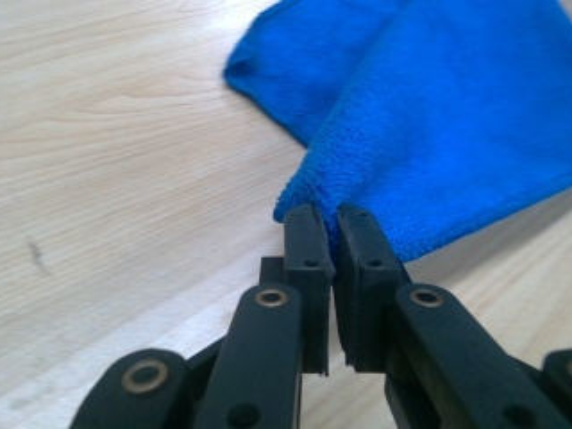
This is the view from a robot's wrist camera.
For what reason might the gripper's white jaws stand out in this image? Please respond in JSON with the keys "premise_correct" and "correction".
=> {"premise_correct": false, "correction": "The gripper's jaws are black, not white."}
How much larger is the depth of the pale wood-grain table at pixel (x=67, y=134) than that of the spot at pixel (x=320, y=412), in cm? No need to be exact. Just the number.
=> 4
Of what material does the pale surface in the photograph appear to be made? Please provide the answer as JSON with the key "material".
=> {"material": "wood or a wood-effect laminate"}
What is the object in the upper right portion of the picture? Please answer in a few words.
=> A blue cloth
